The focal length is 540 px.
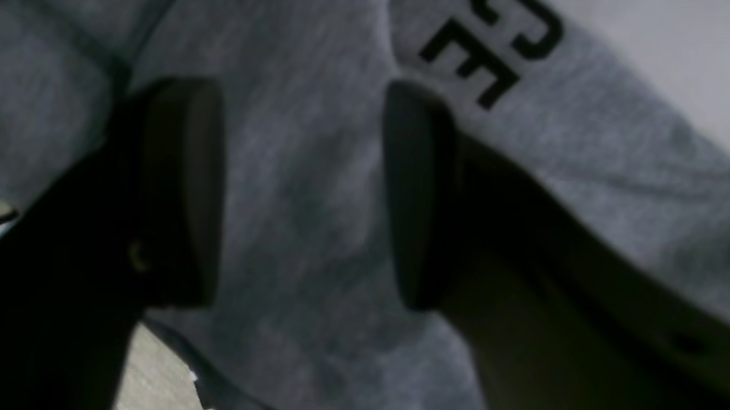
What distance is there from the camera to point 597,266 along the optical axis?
67 mm

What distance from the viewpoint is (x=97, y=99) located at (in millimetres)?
184

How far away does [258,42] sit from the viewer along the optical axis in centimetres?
18.1

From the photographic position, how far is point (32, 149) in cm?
18.5

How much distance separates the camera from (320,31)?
0.594ft

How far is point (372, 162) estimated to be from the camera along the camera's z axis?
20.2 centimetres

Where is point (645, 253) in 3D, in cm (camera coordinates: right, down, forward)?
(11.3, 1.9, 23.6)

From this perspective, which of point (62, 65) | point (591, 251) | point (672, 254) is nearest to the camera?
point (591, 251)

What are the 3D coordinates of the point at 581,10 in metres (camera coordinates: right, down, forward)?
(0.081, -0.074, 0.208)

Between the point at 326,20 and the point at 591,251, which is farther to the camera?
the point at 326,20

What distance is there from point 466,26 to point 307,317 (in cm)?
12.8

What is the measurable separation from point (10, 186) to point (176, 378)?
0.88 metres

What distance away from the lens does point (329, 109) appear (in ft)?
0.63

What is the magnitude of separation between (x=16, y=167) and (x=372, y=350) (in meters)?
0.15

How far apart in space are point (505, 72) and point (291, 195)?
0.09 m

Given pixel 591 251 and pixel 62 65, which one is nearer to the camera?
pixel 591 251

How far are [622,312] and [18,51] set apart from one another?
201 millimetres

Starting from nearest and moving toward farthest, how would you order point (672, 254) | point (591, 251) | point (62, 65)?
point (591, 251), point (62, 65), point (672, 254)

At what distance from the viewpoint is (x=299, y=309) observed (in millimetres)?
216

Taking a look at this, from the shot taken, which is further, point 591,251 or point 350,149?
point 350,149

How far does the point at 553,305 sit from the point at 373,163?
13.8cm

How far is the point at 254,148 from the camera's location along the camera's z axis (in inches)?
7.57

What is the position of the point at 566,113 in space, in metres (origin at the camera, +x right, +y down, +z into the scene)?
(0.077, -0.036, 0.217)
